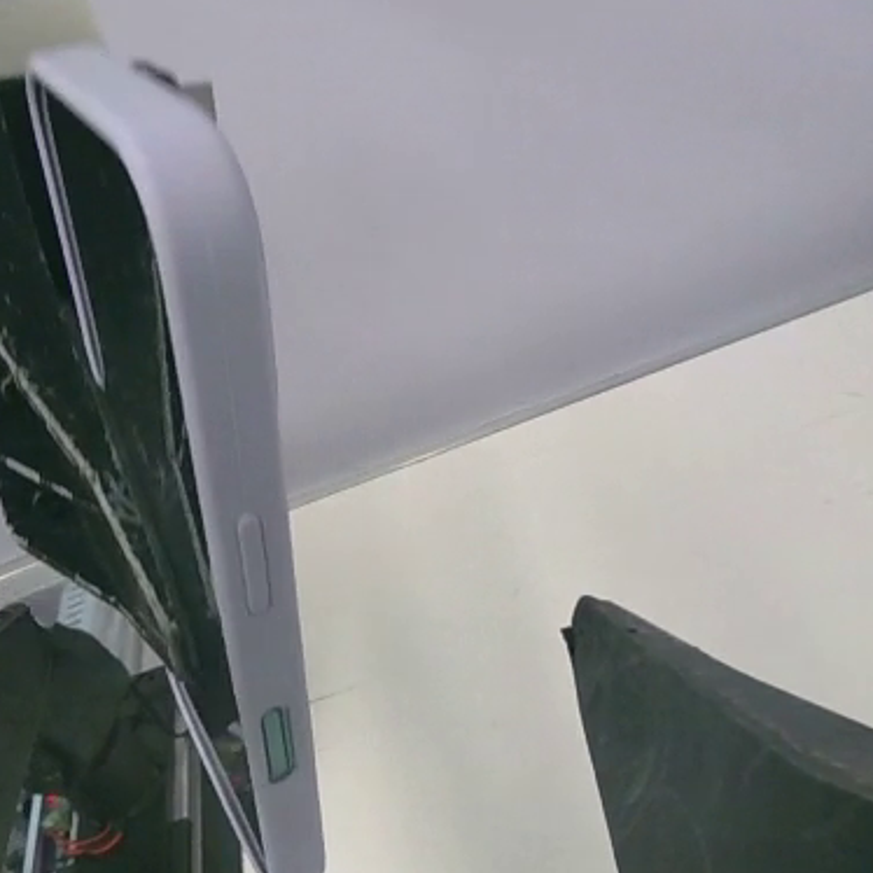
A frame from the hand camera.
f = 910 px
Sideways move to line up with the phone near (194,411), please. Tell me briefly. 0.5 in to the left, approximately.
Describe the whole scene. A phone in a pale lavender case stands tilted on the left, next to a dark, scratched surface. Behind it are a plain greyish-purple area and an off-white surface, with a dark gripper finger at the lower right. Some dark equipment and a few red wires show in the lower left corner.
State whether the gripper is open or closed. The gripper looks open, with a wide gap beside the dark finger at the lower right.
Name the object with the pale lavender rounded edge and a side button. A phone in a case
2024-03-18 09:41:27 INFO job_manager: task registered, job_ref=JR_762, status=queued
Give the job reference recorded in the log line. The job reference is JR_762.
